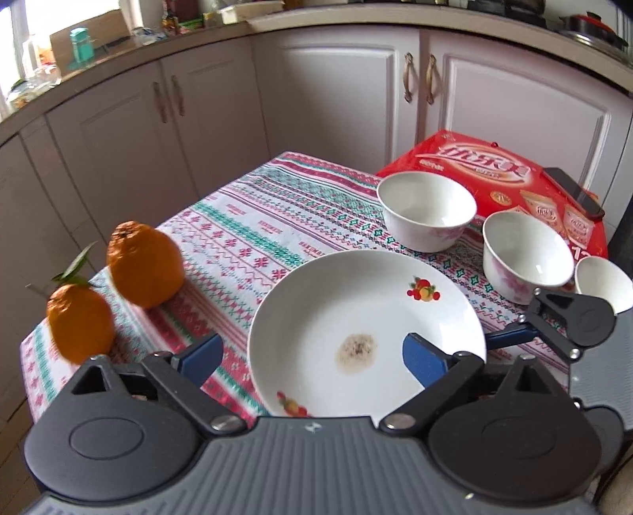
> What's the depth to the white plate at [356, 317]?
Maybe 25.9 centimeters.
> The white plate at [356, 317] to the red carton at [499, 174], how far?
Around 41.4 centimeters, point to point.
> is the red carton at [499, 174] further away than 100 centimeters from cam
no
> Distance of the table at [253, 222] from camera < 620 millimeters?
yes
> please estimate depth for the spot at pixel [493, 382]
I'd estimate 8.0 centimeters.
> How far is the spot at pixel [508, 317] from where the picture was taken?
Close to 23.9 centimeters.
